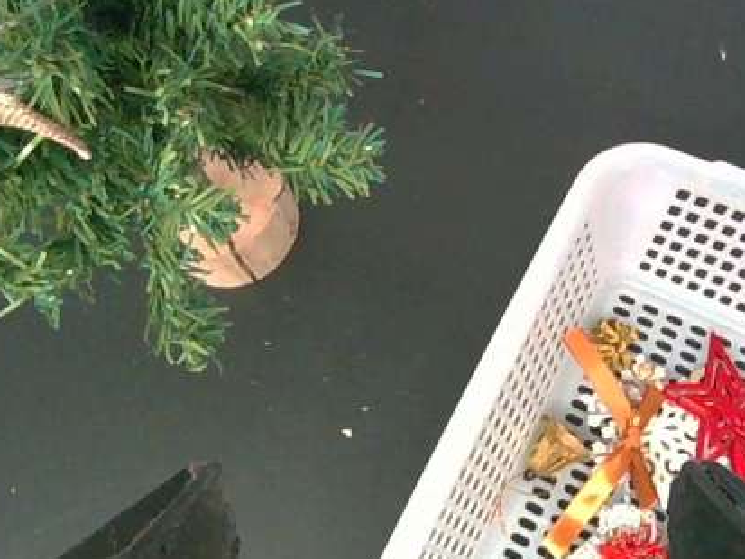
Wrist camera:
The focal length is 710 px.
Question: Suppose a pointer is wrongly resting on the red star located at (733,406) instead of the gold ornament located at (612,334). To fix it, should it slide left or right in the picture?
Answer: Left

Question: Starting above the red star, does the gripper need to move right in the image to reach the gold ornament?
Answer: No

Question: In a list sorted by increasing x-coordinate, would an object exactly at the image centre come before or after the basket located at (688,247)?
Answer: Before

